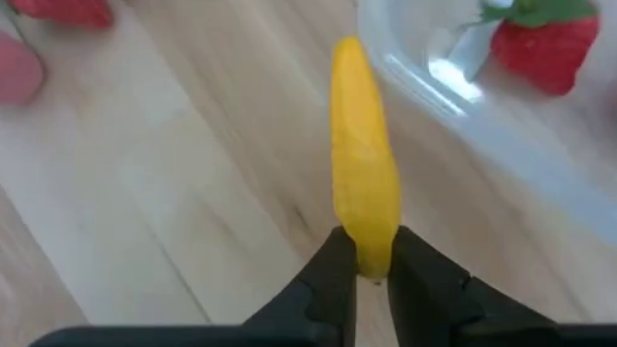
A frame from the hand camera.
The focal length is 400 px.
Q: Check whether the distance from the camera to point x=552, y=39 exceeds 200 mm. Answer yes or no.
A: No
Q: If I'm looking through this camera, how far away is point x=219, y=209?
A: Around 16.3 cm
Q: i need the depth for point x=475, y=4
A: Around 15.0 cm
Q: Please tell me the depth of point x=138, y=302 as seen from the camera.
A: Around 16.7 cm
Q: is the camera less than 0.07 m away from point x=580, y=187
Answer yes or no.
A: No
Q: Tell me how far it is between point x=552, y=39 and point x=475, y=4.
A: Around 3.8 cm
